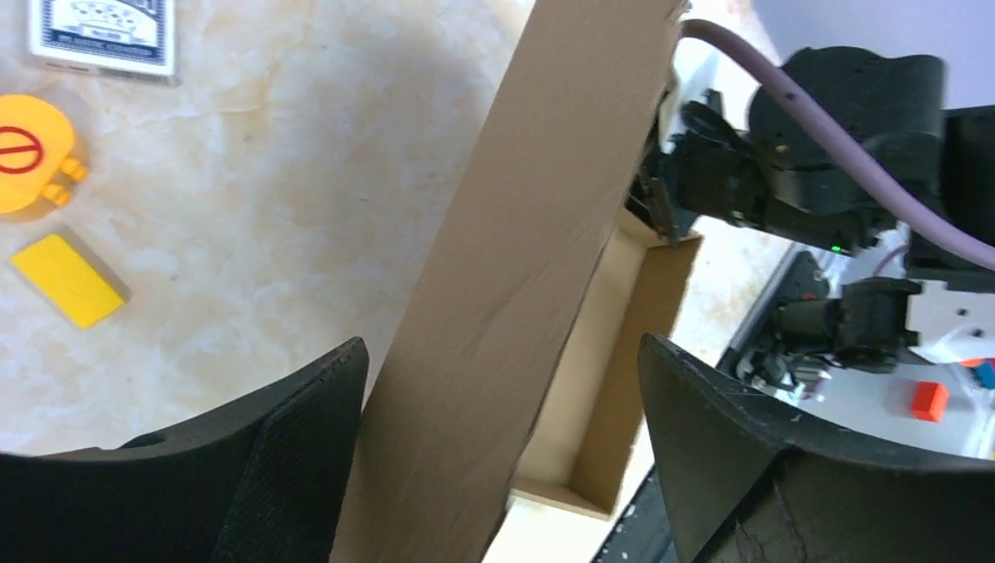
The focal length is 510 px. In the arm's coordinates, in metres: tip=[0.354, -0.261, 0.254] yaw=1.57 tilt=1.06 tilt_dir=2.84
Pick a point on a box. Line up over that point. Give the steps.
Box: pixel (471, 363)
Where the gripper would land: (353, 342)
Offset right in the picture ≈ -0.018 m, after correcting for the viewing angle (in raw pixels, the point is right of the landing spot)
Offset up in the picture ≈ -0.004 m
Picture right, in the arm's axes = (cos(yaw), sin(yaw)) = (cos(1.57), sin(1.57)) = (0.001, 1.000)
Picture up, in the arm's axes = (-sin(yaw), cos(yaw)) = (-1.000, 0.001)
Move = offset right × picture right + offset up × picture up = -0.018 × (0.001, 1.000) + (-0.004) × (-1.000, 0.001) = (0.004, -0.018) m
New position = tip + move = (0.354, -0.261) + (0.004, -0.018) = (0.358, -0.279) m
Distance to move = √(0.004² + (-0.018)²) = 0.018 m
Lined up to begin with (within 0.02 m)? 0.018 < 0.02, so yes
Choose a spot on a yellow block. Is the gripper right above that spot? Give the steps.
Yellow block: pixel (49, 263)
Where the gripper would land: (353, 342)
Offset right in the picture ≈ -0.165 m
Offset up in the picture ≈ 0.043 m
Picture right, in the arm's axes = (cos(yaw), sin(yaw)) = (cos(1.57), sin(1.57)) = (0.001, 1.000)
Picture up, in the arm's axes = (-sin(yaw), cos(yaw)) = (-1.000, 0.001)
Move = offset right × picture right + offset up × picture up = -0.165 × (0.001, 1.000) + 0.043 × (-1.000, 0.001) = (-0.043, -0.165) m
New position = tip + move = (0.354, -0.261) + (-0.043, -0.165) = (0.311, -0.426) m
Distance to move = √((-0.043)² + (-0.165)²) = 0.171 m
Lined up (within 0.02 m)? 0.171 ≥ 0.02, so no
